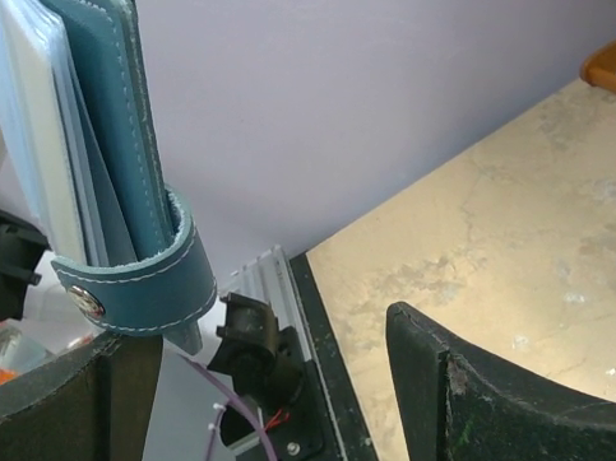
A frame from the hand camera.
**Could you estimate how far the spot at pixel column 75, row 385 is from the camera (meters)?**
I'd say 0.083 m.

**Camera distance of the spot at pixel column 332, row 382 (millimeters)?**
I'd say 600 mm.

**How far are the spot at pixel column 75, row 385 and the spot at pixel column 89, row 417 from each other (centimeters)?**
Looks like 0.9 cm.

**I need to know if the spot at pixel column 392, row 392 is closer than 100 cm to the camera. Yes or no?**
yes

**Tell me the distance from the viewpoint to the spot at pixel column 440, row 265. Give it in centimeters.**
Its depth is about 64.0 cm.

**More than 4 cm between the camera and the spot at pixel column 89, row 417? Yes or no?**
yes

